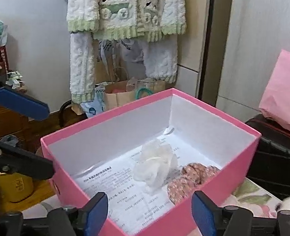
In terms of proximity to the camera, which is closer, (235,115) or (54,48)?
(235,115)

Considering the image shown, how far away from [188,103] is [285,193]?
0.61 meters

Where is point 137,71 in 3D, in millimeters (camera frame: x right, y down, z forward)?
(-52, -297, 1592)

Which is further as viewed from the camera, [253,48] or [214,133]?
[253,48]

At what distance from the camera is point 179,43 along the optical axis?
4.270 ft

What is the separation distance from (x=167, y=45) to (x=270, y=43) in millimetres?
539

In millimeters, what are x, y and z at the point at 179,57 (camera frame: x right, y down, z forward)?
(185, -329, 1336)

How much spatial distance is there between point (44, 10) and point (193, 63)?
0.93 metres

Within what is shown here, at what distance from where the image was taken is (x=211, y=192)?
0.32 metres

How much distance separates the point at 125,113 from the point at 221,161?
201 millimetres

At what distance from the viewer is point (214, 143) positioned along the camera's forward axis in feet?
1.51

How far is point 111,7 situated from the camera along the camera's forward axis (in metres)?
0.95

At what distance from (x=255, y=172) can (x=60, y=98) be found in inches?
52.26

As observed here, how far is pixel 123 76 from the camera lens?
170.8 centimetres

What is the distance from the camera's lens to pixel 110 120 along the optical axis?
420 millimetres

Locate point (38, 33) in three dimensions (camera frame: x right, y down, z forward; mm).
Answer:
(-648, -525, 1382)

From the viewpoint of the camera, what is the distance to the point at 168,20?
110.0cm

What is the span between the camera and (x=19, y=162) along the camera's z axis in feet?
0.49

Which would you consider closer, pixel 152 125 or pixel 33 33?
pixel 152 125

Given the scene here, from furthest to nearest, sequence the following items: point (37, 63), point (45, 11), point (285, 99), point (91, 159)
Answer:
point (37, 63) → point (45, 11) → point (285, 99) → point (91, 159)

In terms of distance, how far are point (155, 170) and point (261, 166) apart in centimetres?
60.3

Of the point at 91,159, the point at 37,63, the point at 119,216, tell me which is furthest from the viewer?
the point at 37,63

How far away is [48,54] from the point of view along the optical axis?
1487 mm
